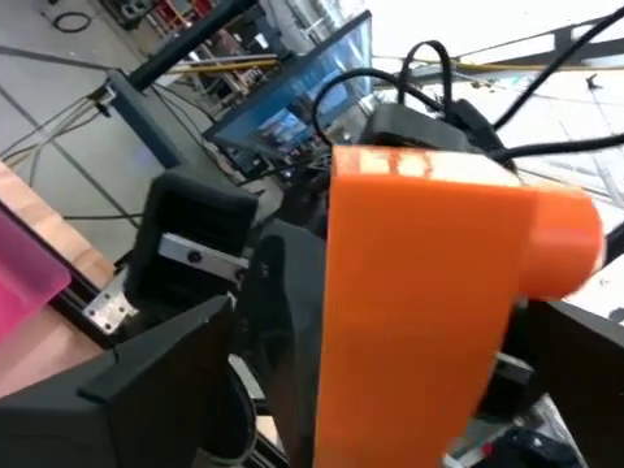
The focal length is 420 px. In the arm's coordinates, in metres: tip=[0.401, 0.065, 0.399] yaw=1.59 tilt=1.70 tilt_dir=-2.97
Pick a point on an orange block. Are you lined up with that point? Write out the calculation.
Orange block: pixel (427, 299)
Where the gripper would land if lowered vertically: (293, 381)
Error right in the image: about -0.003 m
Error up in the image: about -0.020 m (measured parallel to the ground, though from here the point appears above the landing spot)
Image right, in the arm's axes = (cos(yaw), sin(yaw)) = (cos(1.59), sin(1.59)) = (-0.019, 1.000)
Image up, in the arm's axes = (-sin(yaw), cos(yaw)) = (-1.000, -0.019)
Move = error right * image right + error up * image up = -0.003 * (-0.019, 1.000) + (-0.020) * (-1.000, -0.019) = (0.020, -0.003) m
Target = tip + move = (0.401, 0.065) + (0.020, -0.003) = (0.421, 0.062) m
Distance to move = sqrt(0.020^2 + (-0.003)^2) = 0.02022 m
Lined up (within 0.02 m)? 0.02022 >= 0.02, so no
